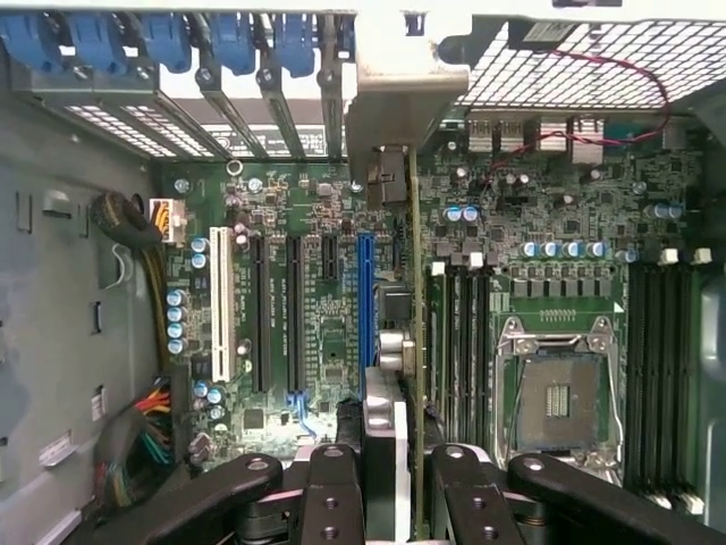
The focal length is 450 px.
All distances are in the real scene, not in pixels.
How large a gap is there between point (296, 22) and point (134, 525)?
0.135 m

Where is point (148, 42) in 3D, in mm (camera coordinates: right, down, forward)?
(-66, -72, 135)

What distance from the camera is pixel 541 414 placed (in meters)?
0.268

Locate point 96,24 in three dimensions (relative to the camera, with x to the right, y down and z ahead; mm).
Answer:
(-79, -76, 132)

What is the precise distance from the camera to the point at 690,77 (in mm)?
185

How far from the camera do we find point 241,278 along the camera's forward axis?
25.8 cm

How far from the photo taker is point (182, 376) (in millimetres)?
248

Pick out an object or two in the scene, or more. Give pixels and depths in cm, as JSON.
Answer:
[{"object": "CPU socket", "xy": [556, 397], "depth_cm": 26.9}, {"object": "green motherboard", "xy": [305, 341], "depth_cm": 26.1}, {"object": "gpu", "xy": [390, 425], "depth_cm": 11.7}]

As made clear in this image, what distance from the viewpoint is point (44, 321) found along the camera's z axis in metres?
0.165

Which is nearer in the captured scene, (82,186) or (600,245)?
(82,186)

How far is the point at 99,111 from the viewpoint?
6.54 inches

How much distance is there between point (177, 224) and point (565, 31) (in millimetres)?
197

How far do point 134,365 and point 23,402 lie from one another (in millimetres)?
79

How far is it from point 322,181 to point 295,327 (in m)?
0.086

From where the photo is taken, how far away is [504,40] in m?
0.153

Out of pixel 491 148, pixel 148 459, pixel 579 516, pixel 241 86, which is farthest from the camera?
pixel 491 148

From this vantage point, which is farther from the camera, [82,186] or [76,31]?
[82,186]

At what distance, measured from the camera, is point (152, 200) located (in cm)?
23.2
